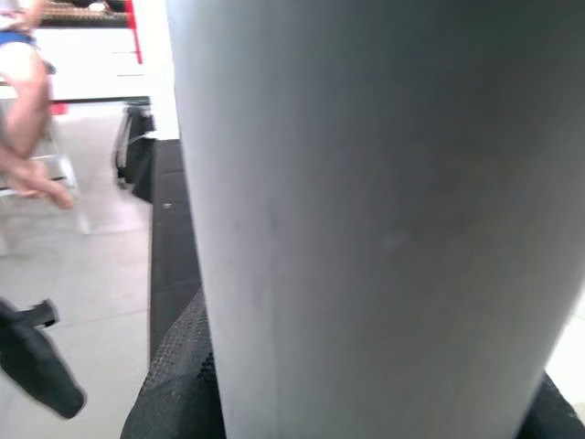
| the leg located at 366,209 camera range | 49 millimeters |
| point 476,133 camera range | 46 millimeters |
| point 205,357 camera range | 68 millimeters |
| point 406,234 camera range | 50 millimeters |
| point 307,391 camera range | 62 millimeters |
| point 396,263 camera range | 51 millimeters |
